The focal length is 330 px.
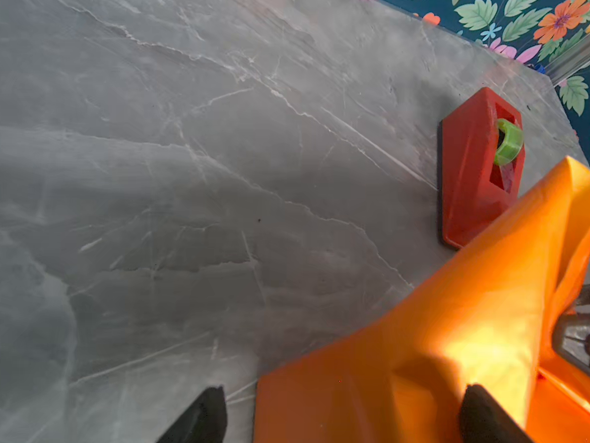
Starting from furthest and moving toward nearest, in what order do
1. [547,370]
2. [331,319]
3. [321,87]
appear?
1. [321,87]
2. [331,319]
3. [547,370]

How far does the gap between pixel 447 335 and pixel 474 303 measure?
0.046ft

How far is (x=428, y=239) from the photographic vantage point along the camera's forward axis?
0.304 meters

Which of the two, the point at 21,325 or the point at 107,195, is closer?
the point at 21,325

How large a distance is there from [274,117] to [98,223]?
0.473 ft

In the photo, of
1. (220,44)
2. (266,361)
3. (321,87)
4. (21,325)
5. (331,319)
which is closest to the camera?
(21,325)

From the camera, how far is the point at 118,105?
23.7cm

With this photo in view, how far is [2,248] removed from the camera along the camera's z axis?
189mm

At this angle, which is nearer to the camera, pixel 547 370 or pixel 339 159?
pixel 547 370

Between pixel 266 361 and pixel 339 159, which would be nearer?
pixel 266 361

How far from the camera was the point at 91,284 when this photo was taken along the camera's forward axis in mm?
197

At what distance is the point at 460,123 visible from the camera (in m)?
0.337

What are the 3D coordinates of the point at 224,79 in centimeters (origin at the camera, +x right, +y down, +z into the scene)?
(-5.4, -10.6, 27.6)

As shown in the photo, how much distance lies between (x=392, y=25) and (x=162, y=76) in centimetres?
29.6

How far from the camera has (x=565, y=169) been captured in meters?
0.115

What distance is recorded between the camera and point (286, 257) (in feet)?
0.799

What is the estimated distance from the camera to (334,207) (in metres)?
0.274

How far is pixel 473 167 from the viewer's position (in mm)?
298

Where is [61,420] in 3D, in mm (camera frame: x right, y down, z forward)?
(-105, 86, 174)

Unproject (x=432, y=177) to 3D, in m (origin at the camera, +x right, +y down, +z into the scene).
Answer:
(0.149, -0.044, 0.339)

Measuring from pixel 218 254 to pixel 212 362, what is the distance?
0.061m

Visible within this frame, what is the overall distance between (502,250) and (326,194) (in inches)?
7.14

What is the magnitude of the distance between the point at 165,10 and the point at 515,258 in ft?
0.976
